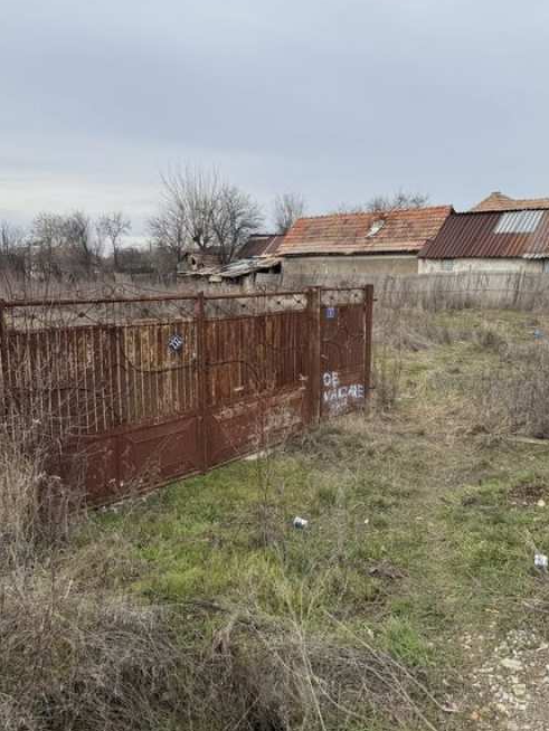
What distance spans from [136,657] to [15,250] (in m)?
16.0

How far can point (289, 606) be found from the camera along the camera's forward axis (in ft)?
10.7

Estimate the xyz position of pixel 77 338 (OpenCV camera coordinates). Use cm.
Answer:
(-153, -22, 442)

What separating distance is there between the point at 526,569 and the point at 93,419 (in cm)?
340

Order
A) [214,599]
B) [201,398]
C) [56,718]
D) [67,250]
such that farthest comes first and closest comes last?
1. [67,250]
2. [201,398]
3. [214,599]
4. [56,718]

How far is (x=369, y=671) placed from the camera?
8.98ft

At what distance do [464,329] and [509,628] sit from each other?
41.9ft

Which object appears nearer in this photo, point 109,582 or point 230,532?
point 109,582

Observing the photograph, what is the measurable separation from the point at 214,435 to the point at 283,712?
3320 millimetres

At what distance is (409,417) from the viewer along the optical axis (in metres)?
7.60

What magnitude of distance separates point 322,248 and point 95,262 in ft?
53.2

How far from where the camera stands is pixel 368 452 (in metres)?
6.27

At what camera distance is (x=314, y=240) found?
31.4 metres

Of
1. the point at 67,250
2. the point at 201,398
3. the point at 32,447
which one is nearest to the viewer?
the point at 32,447

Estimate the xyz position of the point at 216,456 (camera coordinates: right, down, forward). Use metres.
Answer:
(-0.59, 0.92, 5.76)

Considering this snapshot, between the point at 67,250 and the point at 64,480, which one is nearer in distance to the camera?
the point at 64,480

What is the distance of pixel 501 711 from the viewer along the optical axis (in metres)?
2.56

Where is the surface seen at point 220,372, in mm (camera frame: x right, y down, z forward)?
(-537, 69, 5659)

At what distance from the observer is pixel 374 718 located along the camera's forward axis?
8.15 feet

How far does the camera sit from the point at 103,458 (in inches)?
185

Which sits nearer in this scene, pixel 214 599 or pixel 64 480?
pixel 214 599

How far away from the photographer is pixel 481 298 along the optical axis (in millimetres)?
21089

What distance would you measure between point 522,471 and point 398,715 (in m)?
3.73
